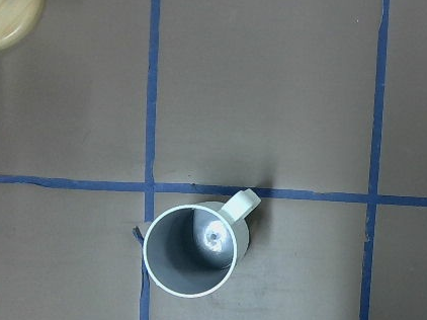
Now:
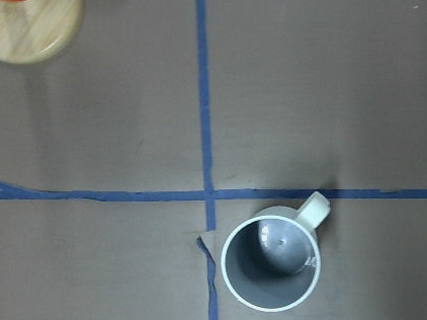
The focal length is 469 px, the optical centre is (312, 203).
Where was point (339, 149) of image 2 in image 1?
[275, 151]
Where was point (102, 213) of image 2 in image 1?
[45, 197]
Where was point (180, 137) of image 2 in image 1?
[125, 129]
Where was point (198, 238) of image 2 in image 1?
[135, 228]
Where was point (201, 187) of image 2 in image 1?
[142, 179]
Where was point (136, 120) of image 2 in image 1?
[84, 110]
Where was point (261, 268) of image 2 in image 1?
[194, 260]
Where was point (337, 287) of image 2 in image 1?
[266, 283]
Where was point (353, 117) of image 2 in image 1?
[290, 122]
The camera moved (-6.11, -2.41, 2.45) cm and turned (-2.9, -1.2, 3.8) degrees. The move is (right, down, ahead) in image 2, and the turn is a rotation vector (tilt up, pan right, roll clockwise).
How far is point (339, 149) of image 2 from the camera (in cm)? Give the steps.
Same point in image 1: (275, 151)
Lens distortion: small
Corrected for the turn = (275, 151) rotated by (2.9, 1.2, -3.8) degrees = (280, 129)
Shift in x = 280 - 339 = -59 px
Pixels from centre = 280 - 312 = -32 px
Depth = (focal length × move right - pixels from centre × move ahead) / shift = (469 × (-6.11) - (-32) × 2.45) / (-59) = (-2865.59 - (-78.4)) / (-59) = -2787.19 / (-59) = 47.2 cm
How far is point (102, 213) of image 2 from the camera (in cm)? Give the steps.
Same point in image 1: (45, 197)
Lens distortion: small
Corrected for the turn = (45, 197) rotated by (2.9, 1.2, -3.8) degrees = (57, 191)
Shift in x = 57 - 102 = -45 px
Pixels from centre = 57 - 312 = -255 px
Depth = (focal length × move right - pixels from centre × move ahead) / shift = (469 × (-6.11) - (-255) × 2.45) / (-45) = (-2865.59 - (-624.75)) / (-45) = -2240.84 / (-45) = 49.8 cm
